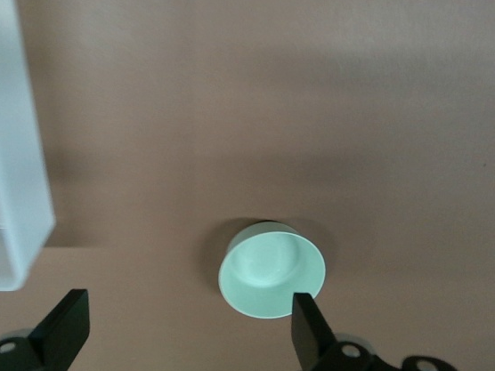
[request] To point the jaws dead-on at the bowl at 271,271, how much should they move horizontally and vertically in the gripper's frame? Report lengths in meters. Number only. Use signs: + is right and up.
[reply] [+0.085, -0.077]
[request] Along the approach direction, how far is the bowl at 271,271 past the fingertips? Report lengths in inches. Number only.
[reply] 10.6
